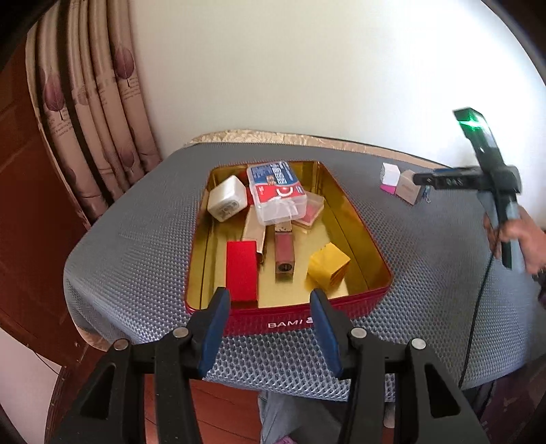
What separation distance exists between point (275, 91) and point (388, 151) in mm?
344

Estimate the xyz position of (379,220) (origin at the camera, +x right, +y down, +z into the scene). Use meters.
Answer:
(0.164, -0.020, 0.283)

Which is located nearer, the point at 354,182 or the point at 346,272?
the point at 346,272

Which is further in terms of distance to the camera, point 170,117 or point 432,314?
point 170,117

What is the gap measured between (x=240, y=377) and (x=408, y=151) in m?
0.624

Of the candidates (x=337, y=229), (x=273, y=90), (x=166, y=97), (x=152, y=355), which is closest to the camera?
(x=152, y=355)

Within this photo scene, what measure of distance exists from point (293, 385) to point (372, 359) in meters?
0.128

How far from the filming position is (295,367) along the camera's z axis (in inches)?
6.16

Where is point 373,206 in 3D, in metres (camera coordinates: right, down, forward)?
(0.168, -0.045, 0.307)

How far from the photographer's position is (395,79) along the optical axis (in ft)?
1.097

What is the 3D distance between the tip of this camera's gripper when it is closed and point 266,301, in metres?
0.086

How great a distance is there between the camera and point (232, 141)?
53.7 cm

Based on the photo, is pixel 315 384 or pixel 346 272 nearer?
pixel 315 384

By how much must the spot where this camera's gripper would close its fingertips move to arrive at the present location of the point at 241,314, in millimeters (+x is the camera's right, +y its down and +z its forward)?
(-20, 24, 16)

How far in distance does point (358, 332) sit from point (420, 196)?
1.160 ft

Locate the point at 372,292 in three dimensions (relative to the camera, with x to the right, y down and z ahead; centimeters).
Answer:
(8.5, 4.7, 15.3)

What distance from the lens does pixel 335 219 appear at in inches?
11.27

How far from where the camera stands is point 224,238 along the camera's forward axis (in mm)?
272

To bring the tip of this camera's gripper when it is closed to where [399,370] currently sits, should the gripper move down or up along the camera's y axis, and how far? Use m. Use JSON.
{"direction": "down", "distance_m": 0.021}

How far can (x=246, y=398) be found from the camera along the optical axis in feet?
1.801

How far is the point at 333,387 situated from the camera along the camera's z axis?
0.142 metres

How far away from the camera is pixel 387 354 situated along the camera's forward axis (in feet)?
0.209

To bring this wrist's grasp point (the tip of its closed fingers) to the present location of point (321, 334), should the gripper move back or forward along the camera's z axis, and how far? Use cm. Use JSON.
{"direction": "back", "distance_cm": 4.4}

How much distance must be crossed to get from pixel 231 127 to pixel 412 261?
0.623 m

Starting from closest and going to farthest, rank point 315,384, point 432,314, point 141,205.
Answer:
point 315,384
point 432,314
point 141,205

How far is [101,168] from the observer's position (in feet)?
1.717

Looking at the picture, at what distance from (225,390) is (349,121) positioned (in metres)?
0.927
